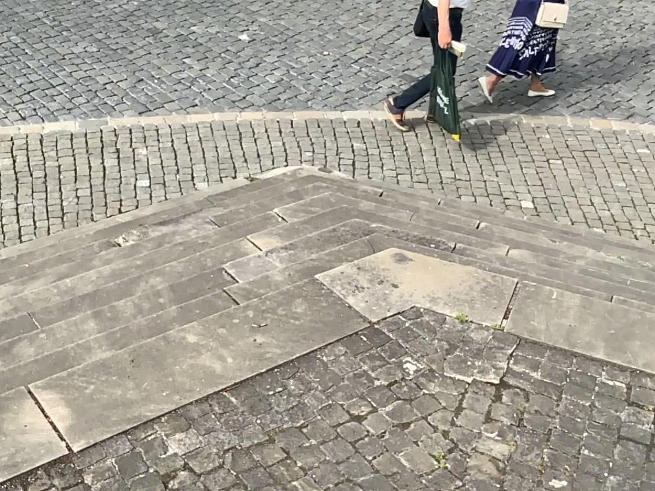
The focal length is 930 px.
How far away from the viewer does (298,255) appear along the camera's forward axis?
4168 millimetres

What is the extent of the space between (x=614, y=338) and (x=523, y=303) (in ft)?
1.12

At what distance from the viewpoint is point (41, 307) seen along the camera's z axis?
406cm

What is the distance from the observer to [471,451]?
285 centimetres

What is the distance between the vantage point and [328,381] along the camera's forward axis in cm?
309

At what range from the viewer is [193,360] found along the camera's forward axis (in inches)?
123

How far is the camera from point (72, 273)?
15.2ft

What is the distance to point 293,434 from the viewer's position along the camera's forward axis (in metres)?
2.86

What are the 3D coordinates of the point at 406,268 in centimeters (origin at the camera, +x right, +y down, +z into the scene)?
(31, 9, 376)

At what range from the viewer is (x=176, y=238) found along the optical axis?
493 centimetres

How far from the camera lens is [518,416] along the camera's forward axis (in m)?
3.00

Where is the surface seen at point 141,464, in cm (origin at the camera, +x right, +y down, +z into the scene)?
(-55, 65, 270)

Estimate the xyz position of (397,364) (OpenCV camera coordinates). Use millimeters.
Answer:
(235, 402, 3188)
